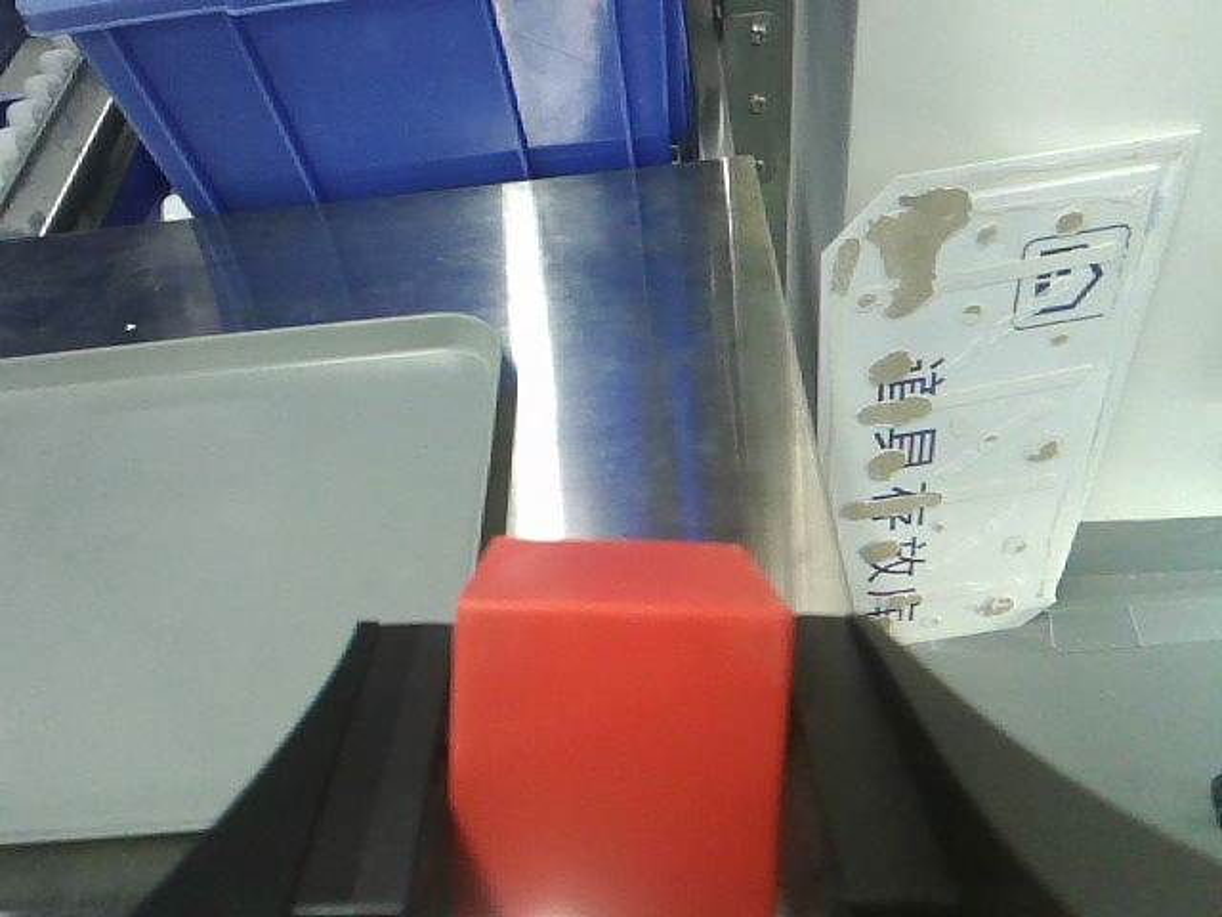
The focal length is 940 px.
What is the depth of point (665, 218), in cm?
51.5
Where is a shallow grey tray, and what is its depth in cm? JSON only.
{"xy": [218, 501], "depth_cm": 40.0}
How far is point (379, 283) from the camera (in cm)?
50.6
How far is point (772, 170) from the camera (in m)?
0.693
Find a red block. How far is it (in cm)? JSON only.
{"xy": [621, 667], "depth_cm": 9.3}
